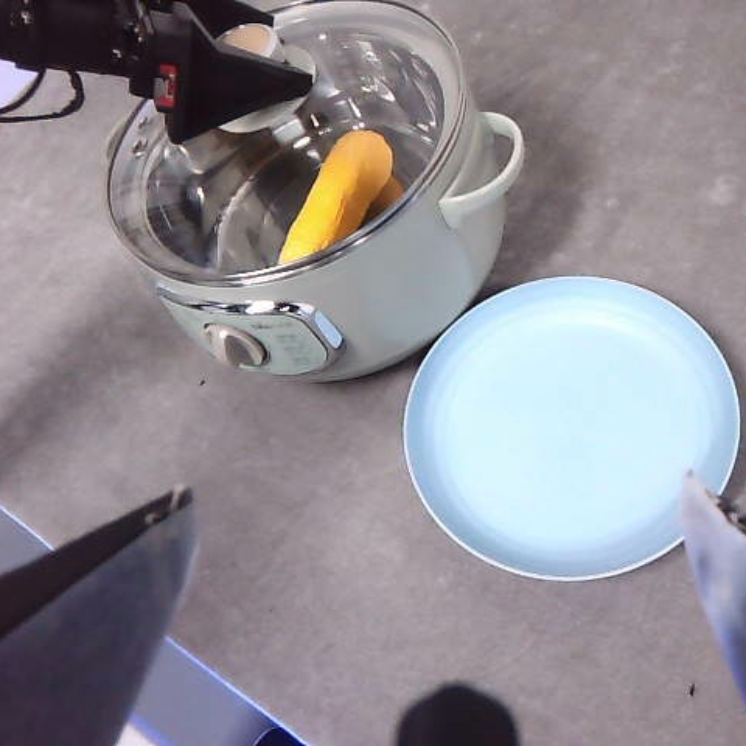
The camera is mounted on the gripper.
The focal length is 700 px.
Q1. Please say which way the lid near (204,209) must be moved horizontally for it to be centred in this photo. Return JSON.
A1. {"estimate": "right"}

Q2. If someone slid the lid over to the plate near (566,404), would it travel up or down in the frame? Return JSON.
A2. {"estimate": "down"}

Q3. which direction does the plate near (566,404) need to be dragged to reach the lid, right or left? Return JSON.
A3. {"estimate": "left"}

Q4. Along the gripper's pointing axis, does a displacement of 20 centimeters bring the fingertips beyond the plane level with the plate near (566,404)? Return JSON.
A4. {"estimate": false}

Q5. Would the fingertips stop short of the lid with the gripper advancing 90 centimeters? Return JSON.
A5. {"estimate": false}

